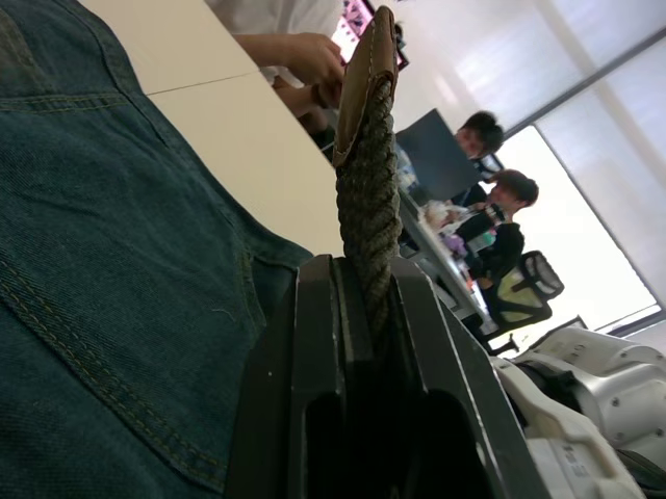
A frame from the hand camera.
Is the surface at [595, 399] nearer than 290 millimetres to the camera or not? yes
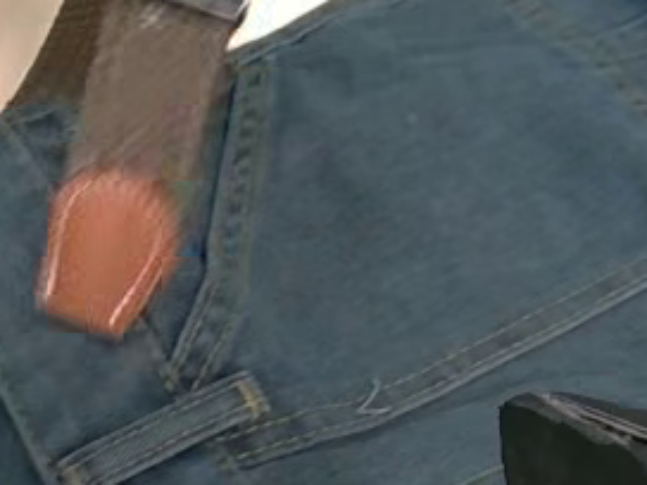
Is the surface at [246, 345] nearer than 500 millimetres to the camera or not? yes
